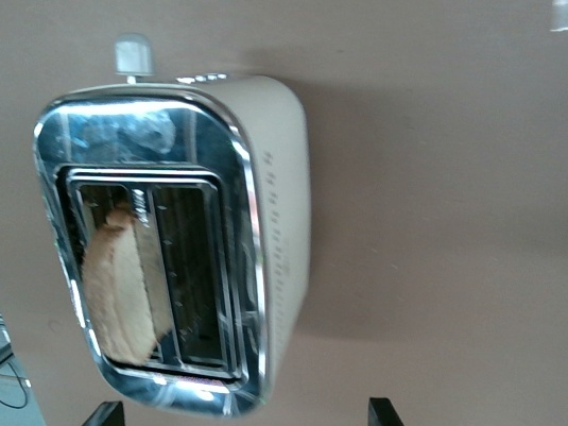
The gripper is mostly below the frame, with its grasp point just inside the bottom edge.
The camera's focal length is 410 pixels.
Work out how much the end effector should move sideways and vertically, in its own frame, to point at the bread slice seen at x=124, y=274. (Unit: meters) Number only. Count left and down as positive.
(0.083, -0.041)

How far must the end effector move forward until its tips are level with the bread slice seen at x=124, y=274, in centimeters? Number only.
9.4

